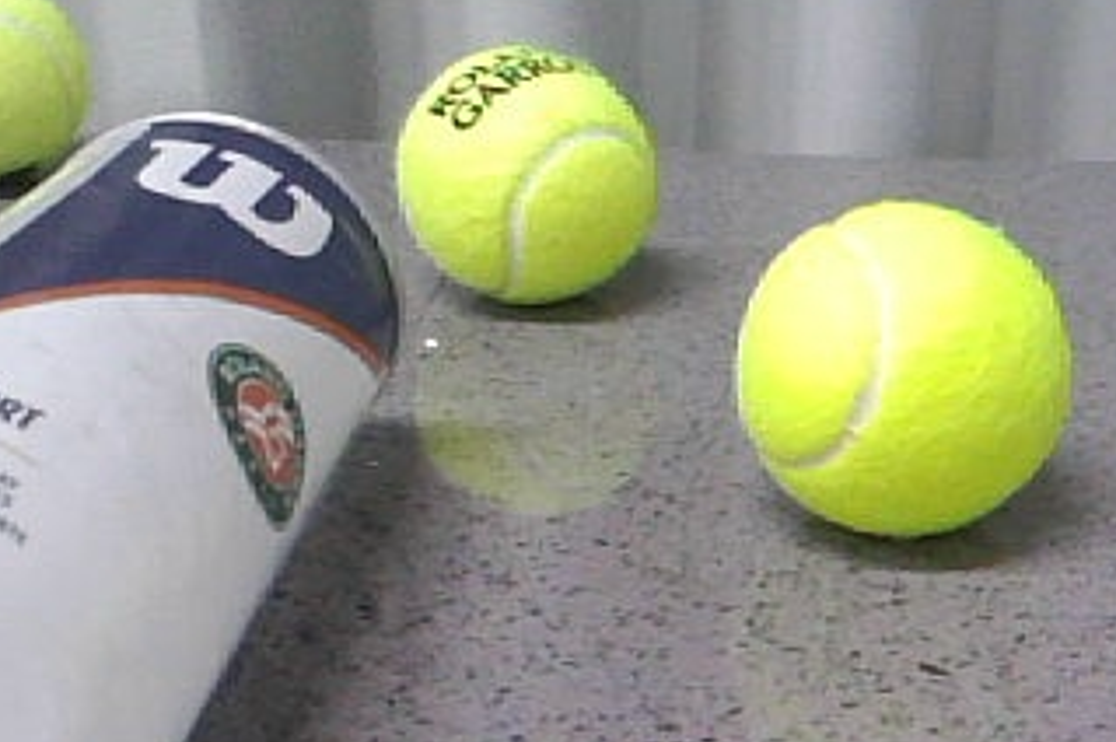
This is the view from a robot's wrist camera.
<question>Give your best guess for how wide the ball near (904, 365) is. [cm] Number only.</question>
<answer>6.6</answer>
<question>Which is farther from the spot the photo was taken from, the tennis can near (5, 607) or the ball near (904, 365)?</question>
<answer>ball</answer>
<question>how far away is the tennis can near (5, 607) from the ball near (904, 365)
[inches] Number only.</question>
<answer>6.5</answer>
